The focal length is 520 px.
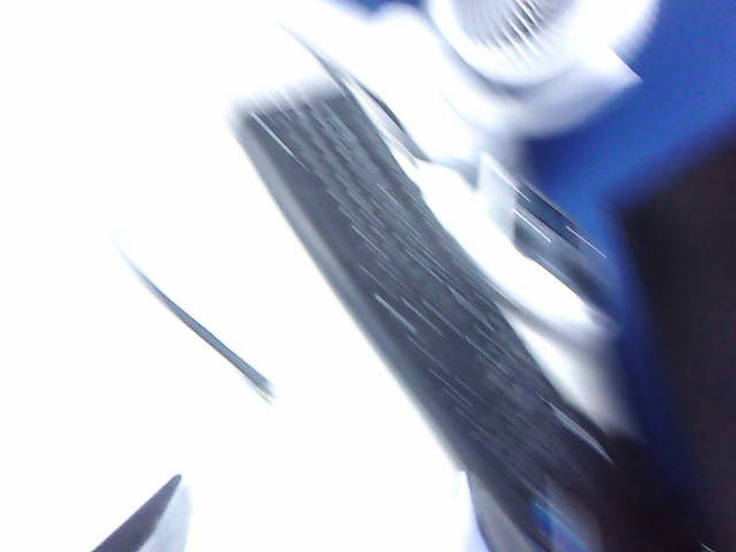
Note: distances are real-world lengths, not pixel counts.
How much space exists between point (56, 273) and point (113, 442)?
11.7 cm

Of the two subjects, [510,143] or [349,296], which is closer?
[349,296]

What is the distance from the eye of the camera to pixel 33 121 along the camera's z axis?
0.38 metres

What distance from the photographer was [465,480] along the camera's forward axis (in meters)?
0.44

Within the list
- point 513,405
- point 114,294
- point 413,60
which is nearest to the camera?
point 114,294

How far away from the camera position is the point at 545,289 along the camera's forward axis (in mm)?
545

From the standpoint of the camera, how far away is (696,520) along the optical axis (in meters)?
0.39

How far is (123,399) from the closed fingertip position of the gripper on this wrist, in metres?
0.29

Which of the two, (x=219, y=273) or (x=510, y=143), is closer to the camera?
(x=219, y=273)

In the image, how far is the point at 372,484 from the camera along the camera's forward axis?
1.331 ft

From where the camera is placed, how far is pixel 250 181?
457mm

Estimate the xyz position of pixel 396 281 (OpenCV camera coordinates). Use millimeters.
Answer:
(20, 6, 481)

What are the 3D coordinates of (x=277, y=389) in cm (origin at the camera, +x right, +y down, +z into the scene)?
(-7.3, 8.7, 39.4)

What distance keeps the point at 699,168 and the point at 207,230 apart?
39.5 centimetres

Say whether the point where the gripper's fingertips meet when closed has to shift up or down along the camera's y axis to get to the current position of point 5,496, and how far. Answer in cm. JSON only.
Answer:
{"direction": "down", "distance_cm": 8.5}

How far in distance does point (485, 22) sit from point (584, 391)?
410 mm

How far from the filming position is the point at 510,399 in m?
0.49

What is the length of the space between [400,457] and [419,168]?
0.30 m

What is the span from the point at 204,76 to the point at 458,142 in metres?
0.33

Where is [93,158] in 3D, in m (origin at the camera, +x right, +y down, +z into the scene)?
(-0.209, -0.086, 0.391)

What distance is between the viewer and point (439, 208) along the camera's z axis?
1.841 ft

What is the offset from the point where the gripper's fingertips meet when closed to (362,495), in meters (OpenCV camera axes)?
(0.000, 0.131, 0.303)

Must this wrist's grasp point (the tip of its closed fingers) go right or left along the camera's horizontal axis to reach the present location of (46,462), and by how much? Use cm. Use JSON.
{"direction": "left", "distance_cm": 18.0}

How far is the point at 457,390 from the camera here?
18.23 inches

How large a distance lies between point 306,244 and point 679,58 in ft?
1.52

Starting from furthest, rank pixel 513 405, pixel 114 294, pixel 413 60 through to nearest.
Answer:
pixel 413 60
pixel 513 405
pixel 114 294

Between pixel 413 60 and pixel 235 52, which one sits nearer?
pixel 235 52
